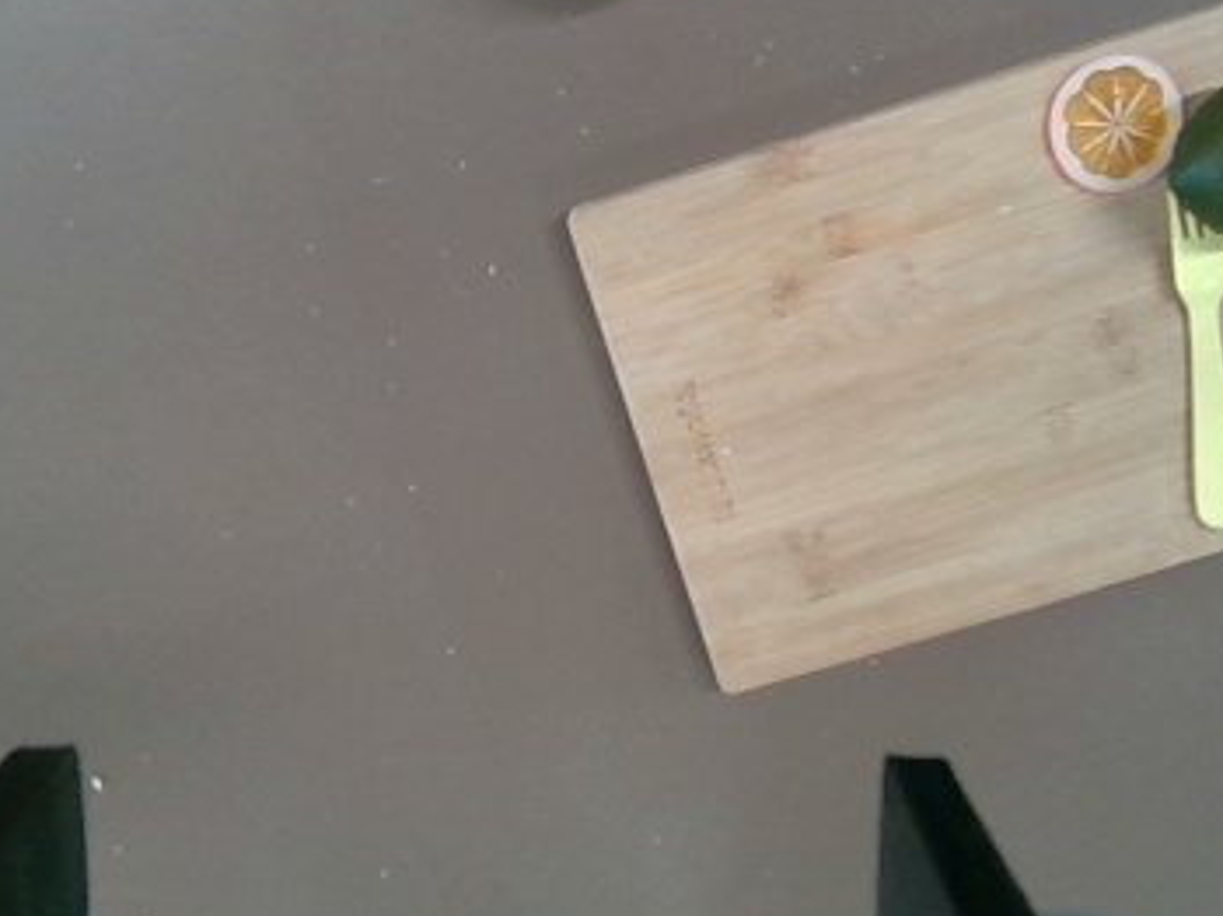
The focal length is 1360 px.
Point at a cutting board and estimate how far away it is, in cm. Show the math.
Pixel: (994, 344)
Opposite edges: (936, 91), (1093, 592)
Span in the image = sqrt((1093 - 936)**2 + (592 - 91)**2) = 525 px
True span ~ 24.1 cm
Depth = focal length * true span / span in the image = 1360 * 24.1 / 525 = 62.4 cm
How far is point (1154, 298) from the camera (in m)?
0.59
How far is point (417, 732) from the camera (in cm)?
65.0
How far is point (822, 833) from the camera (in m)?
0.66
